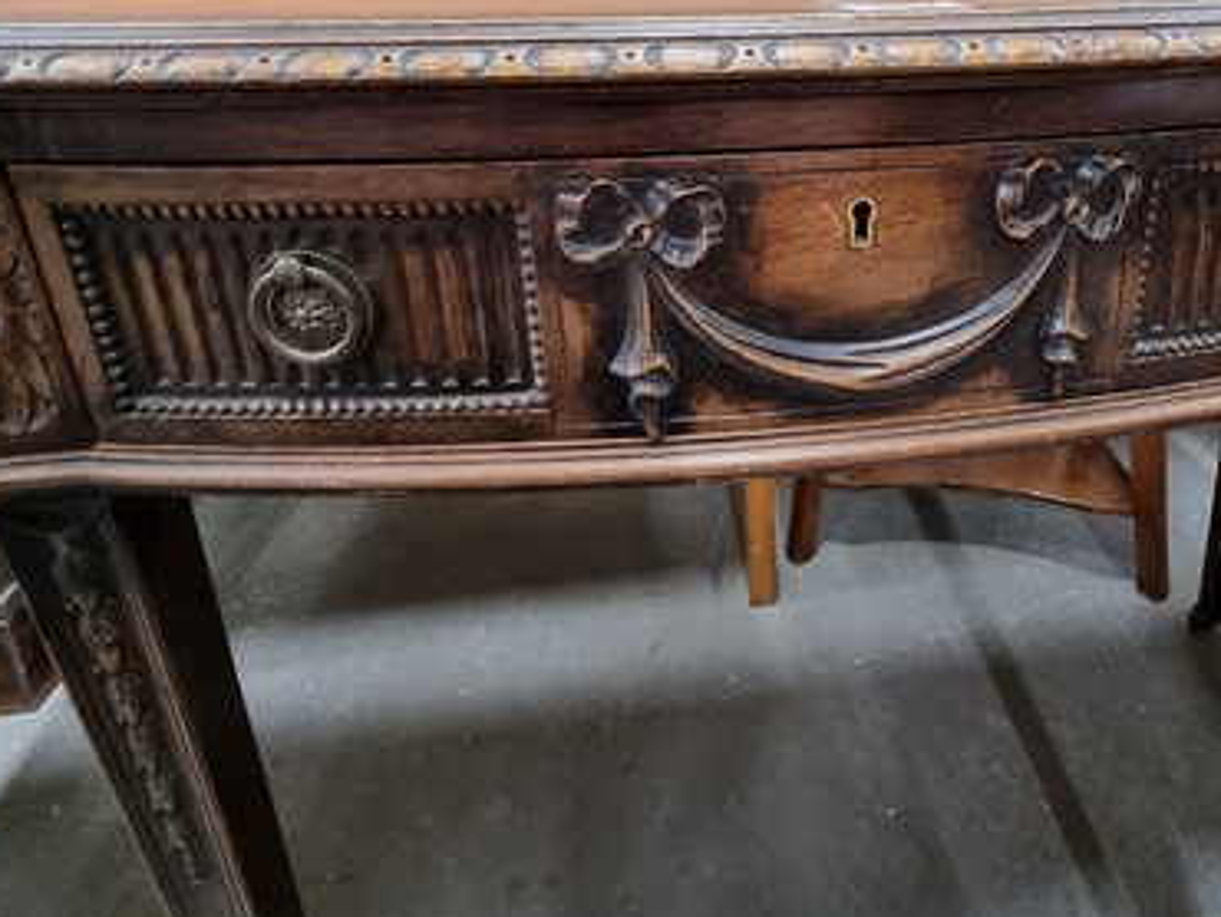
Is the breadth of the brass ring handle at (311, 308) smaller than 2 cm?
No
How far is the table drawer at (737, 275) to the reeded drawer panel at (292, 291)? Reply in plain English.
The segment joining the table drawer at (737, 275) and the reeded drawer panel at (292, 291) has a length of 17.8 cm.
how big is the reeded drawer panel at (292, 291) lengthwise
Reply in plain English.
Physically, the reeded drawer panel at (292, 291) is about 19.7 cm in length.
